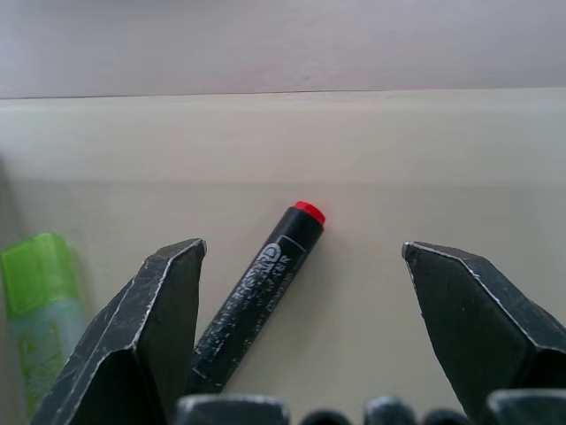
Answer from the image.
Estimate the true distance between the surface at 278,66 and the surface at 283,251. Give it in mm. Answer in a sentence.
Between the surface at 278,66 and the surface at 283,251, the distance is 95 millimeters.

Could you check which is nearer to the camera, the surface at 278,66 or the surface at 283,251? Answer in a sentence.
Comparing the surface at 278,66 with the surface at 283,251, the nearer to the camera is the surface at 283,251.

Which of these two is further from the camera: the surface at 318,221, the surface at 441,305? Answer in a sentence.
Between the surface at 441,305 and the surface at 318,221, the one that lies farther from the camera is the surface at 318,221.

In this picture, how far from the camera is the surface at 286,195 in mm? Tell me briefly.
The depth at the surface at 286,195 is 147 millimeters.

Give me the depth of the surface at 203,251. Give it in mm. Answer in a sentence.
Looking through the camera, the surface at 203,251 is about 111 millimeters away.

